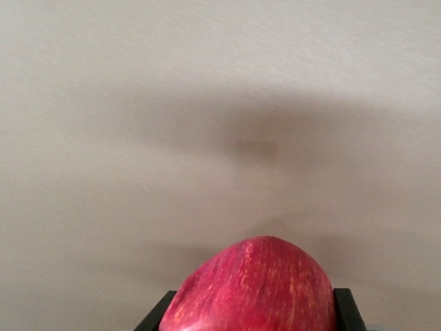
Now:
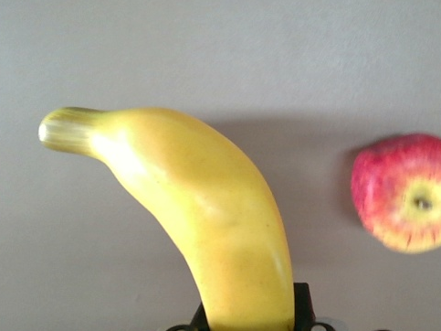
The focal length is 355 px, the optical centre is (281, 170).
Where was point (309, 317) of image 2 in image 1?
on the gripper
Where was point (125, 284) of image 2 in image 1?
out of view
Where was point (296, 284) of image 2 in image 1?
on the gripper
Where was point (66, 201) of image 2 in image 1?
out of view
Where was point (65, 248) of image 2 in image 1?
out of view
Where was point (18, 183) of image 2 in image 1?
out of view
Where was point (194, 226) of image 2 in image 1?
out of view
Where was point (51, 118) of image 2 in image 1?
out of view
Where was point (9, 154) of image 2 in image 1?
out of view
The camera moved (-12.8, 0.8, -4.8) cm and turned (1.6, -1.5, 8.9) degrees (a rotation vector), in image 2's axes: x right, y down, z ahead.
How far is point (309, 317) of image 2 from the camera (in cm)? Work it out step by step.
Match in image 1: it moves with the camera, so can't triangulate
Estimated depth ≈ 12.9 cm
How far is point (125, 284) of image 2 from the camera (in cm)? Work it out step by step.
Match in image 1: out of view, so can't triangulate
Estimated depth ≈ 27.1 cm
